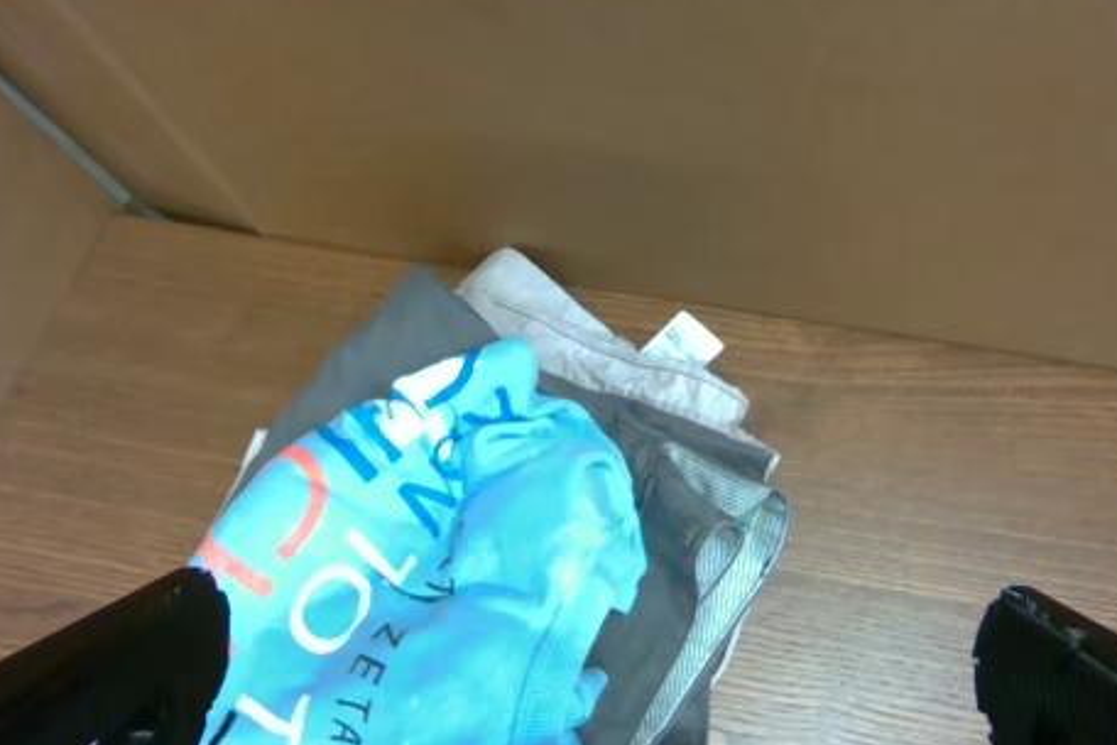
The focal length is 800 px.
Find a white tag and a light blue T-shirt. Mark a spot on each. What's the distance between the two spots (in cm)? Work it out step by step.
White tag: pixel (684, 341), depth ≈ 52.2 cm
Light blue T-shirt: pixel (422, 550), depth ≈ 36.2 cm
Difference across the image ≈ 16.4 cm
Depth difference = 52.2 - 36.2 = 16.0 cm
Total distance = sqrt(difference across the image^2 + depth difference^2) = sqrt(16.4^2 + 16.0^2) = 22.9 cm
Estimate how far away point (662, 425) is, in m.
0.430
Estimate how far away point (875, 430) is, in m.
0.494
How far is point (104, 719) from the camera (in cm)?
7.4
